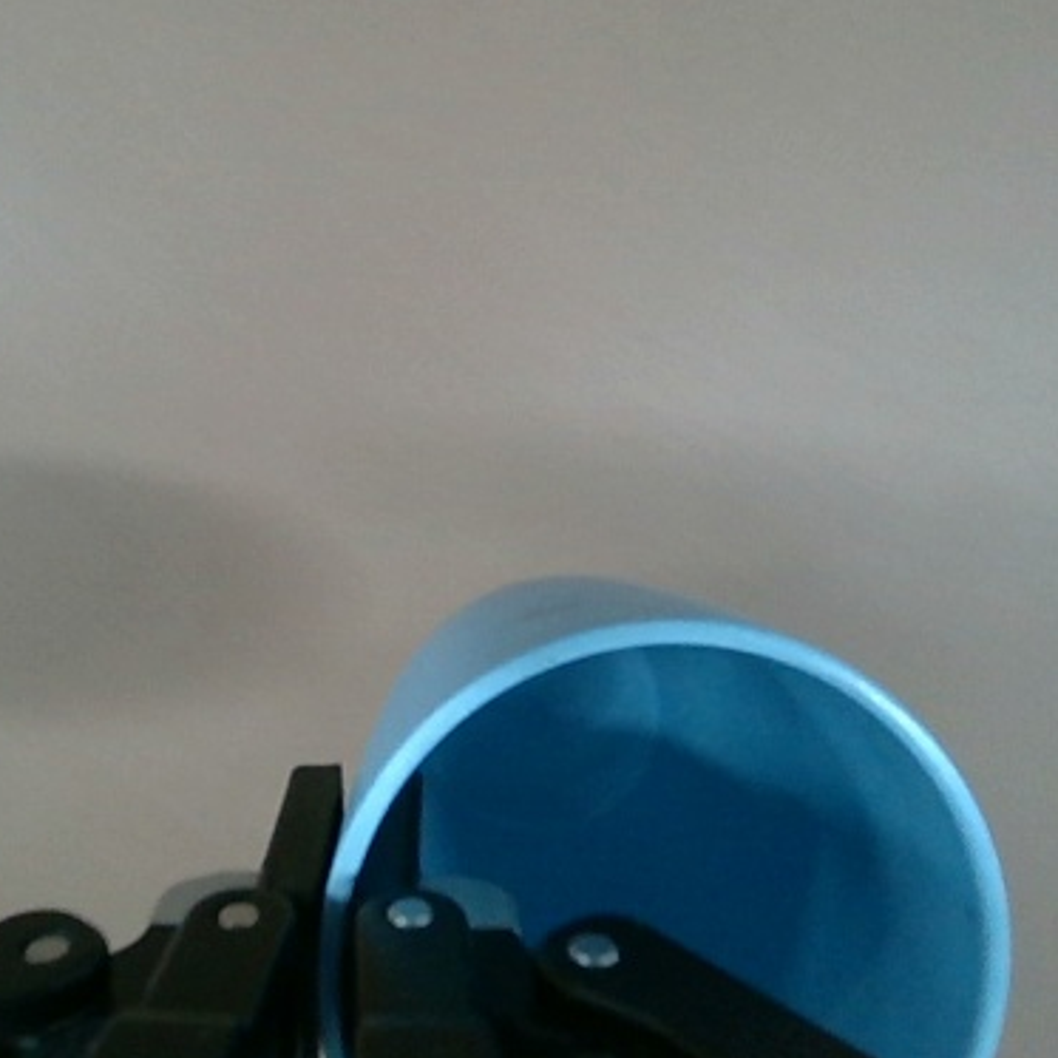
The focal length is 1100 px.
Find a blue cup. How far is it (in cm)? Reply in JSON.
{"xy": [648, 758], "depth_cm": 22.6}
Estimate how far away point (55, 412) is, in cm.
31.8
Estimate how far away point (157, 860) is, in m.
0.334
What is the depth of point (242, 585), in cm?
33.0
